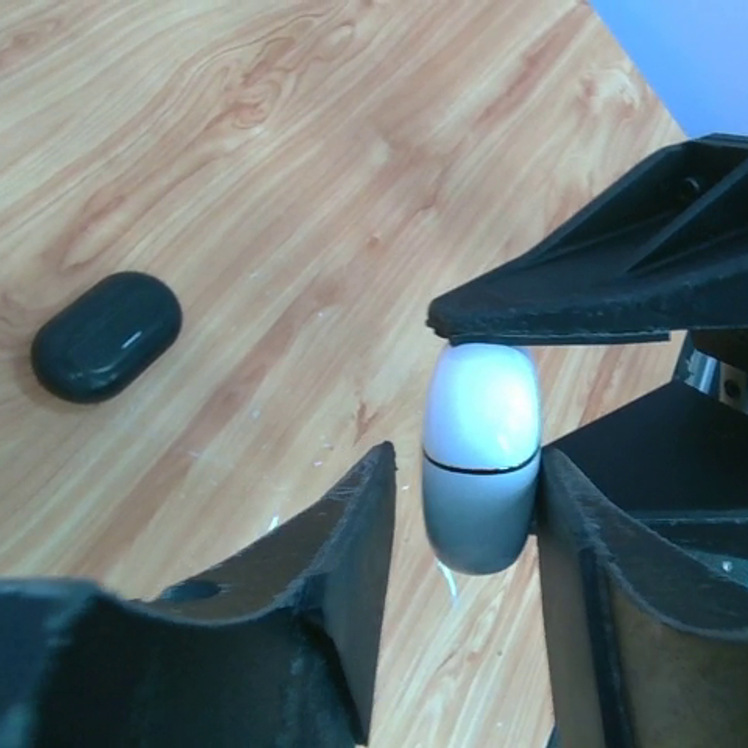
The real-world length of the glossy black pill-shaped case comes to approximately 6.4 cm.
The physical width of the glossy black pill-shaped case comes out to 3.9 cm.
